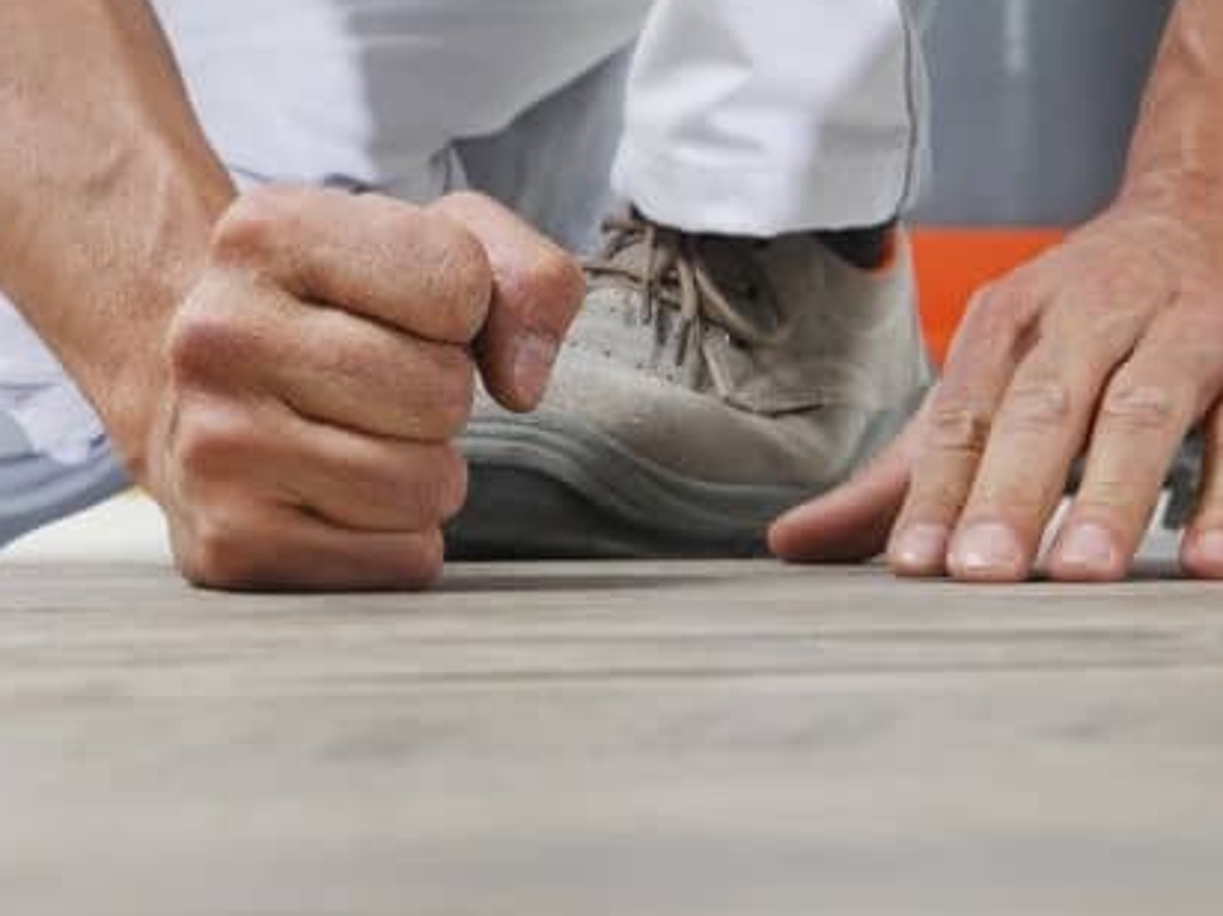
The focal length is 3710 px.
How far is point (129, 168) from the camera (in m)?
1.010
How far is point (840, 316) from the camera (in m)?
1.089
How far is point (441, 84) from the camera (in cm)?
144.5
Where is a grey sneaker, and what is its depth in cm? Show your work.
Pixel: (697, 400)
Endpoints: (447, 533), (912, 289)
Size in the image = √((912 − 447)² + (533 − 289)²) = 525 px
True size ≈ 15.1 cm
Distance from the camera = focal length × true size ÷ size in the image = 3710 × 15.1 ÷ 525 = 106.7 cm
